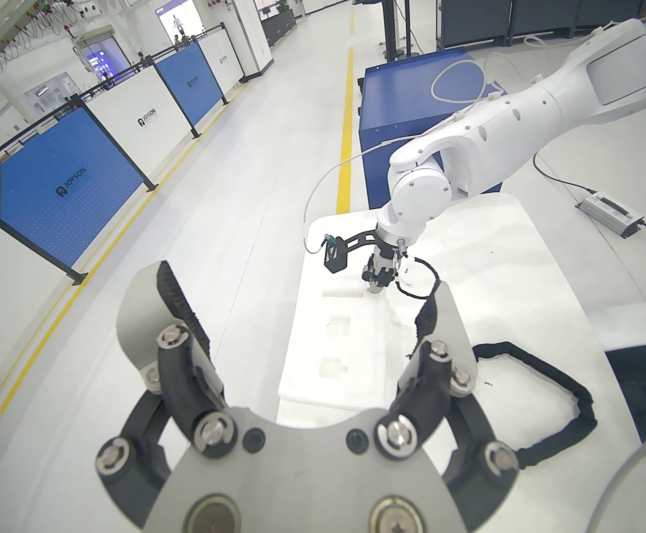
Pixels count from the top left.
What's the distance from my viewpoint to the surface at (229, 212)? Looks like 2.166 m.
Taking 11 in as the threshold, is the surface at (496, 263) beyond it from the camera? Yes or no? Yes
